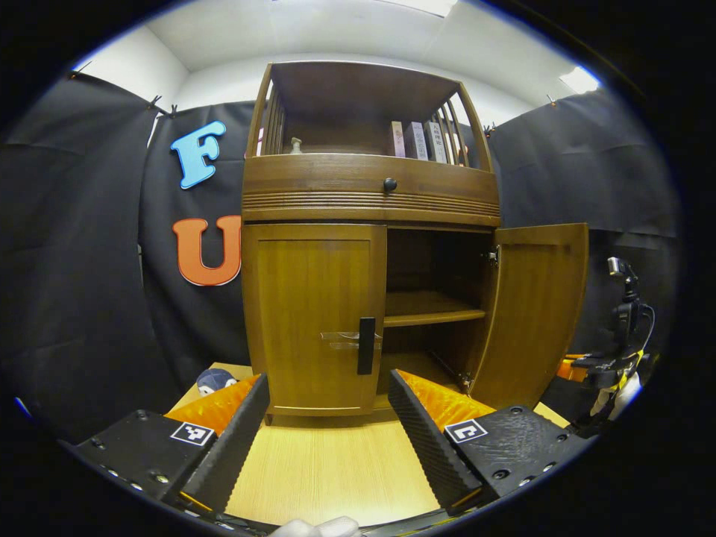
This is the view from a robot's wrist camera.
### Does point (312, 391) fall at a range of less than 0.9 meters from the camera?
yes

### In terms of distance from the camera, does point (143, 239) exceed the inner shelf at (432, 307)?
yes

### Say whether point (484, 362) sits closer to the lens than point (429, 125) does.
yes

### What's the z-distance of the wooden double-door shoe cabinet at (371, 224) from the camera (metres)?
0.426

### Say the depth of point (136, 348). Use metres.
0.550

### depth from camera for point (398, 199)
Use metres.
0.429

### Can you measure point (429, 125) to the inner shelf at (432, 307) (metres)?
0.637

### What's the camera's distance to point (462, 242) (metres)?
0.619

